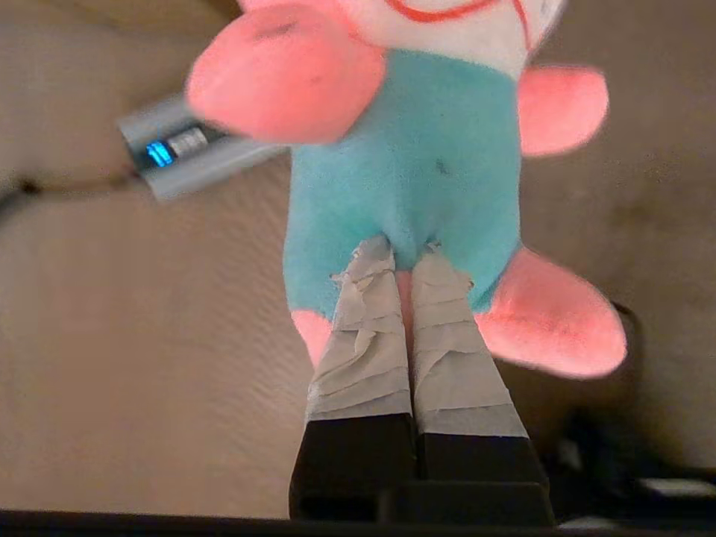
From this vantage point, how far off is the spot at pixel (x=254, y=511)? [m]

roughly 0.81 m

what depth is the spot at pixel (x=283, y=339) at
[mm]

roughly 723 mm

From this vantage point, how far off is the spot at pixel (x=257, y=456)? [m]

roughly 0.78 m

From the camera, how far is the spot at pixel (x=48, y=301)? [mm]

roughly 706 mm

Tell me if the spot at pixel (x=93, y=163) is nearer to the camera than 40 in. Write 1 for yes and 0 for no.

1

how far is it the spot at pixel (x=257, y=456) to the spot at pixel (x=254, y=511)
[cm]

roughly 11 cm

